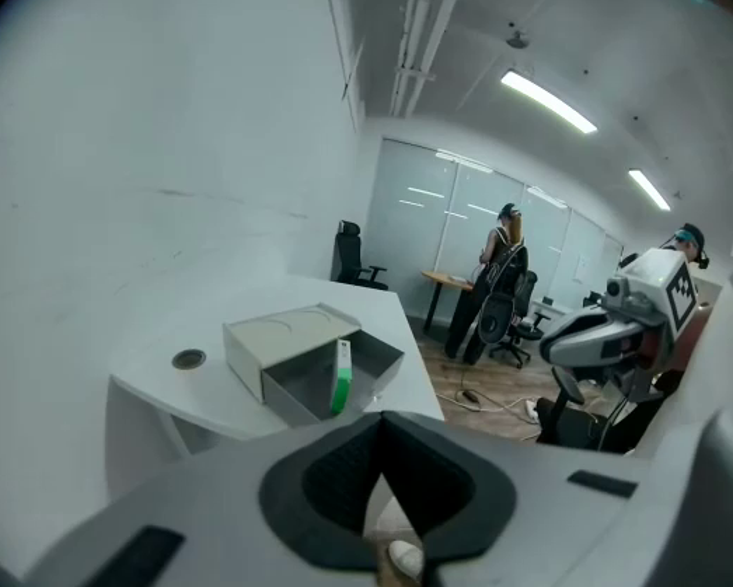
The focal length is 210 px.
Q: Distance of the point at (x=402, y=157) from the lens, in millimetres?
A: about 2359 millimetres
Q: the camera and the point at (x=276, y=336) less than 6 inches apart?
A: no
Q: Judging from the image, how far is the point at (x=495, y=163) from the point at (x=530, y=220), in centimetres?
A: about 93.7 centimetres
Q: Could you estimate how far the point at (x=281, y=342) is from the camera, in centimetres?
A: about 30.8 centimetres
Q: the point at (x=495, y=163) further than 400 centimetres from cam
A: no
